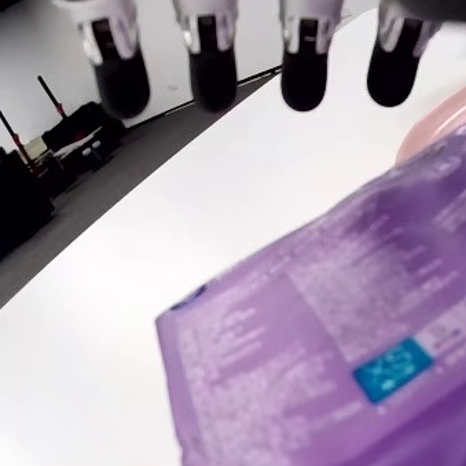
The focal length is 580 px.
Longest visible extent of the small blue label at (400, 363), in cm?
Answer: 1.1cm
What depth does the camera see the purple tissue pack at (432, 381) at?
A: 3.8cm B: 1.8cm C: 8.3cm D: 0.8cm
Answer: C: 8.3cm
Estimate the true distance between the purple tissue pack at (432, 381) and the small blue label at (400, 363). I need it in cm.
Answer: 0.8cm
